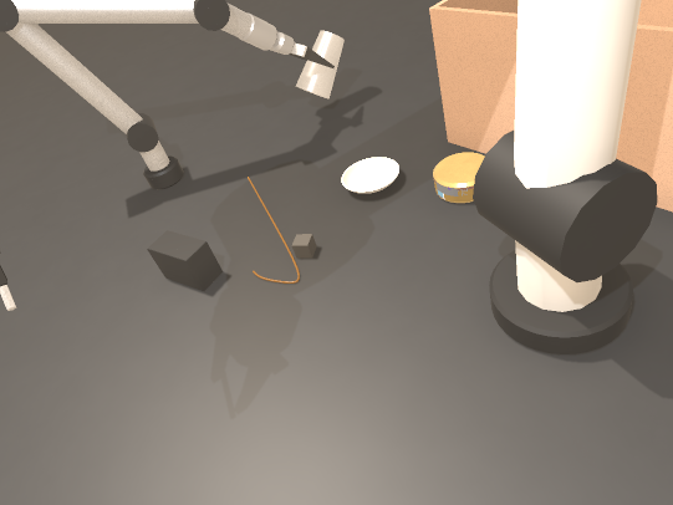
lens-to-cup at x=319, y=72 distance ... 101 centimetres
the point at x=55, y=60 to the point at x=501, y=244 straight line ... 73 centimetres
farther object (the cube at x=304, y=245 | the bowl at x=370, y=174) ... The bowl
